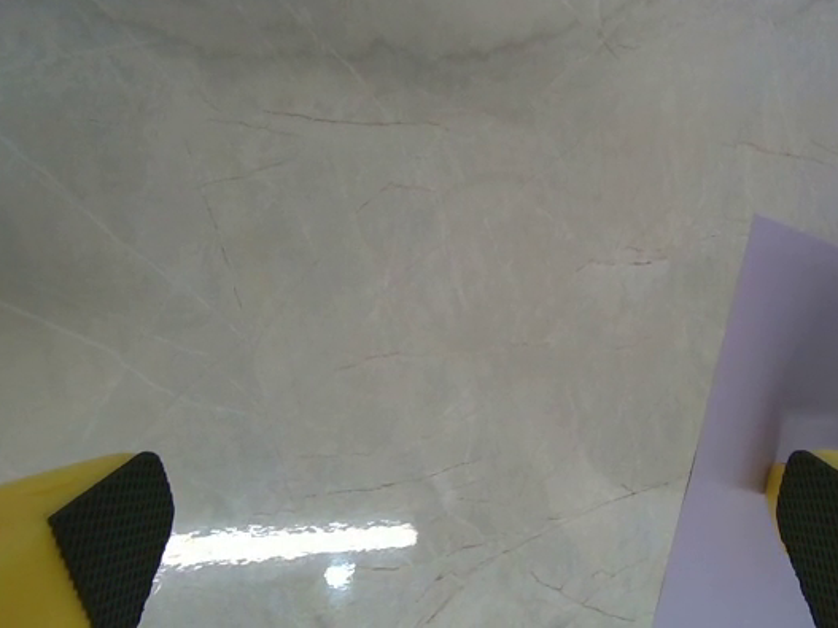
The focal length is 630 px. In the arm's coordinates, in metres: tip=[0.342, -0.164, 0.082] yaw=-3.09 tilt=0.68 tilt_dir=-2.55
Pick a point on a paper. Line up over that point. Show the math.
Paper: at (834, 334)
Going straight down, the gripper lands at: (314, 374)
Offset right in the picture ≈ 0.236 m
Offset up in the picture ≈ -0.027 m, ignoring height (the point only appears above the landing spot because of the viewpoint)
Picture right, in the arm's axes = (cos(yaw), sin(yaw)) = (cos(-3.09), sin(-3.09)) = (-0.999, -0.052)
Picture up, in the arm's axes = (-sin(yaw), cos(yaw)) = (0.052, -0.999)
Move = offset right * picture right + offset up * picture up = 0.236 * (-0.999, -0.052) + (-0.027) * (0.052, -0.999) = (-0.237, 0.015) m
Target = tip + move = (0.342, -0.164) + (-0.237, 0.015) = (0.105, -0.149) m
Length of the move = sqrt((-0.237)^2 + 0.015^2) = 0.237 m
Lined up before the move (within 0.02 m)? 0.237 >= 0.02, so no
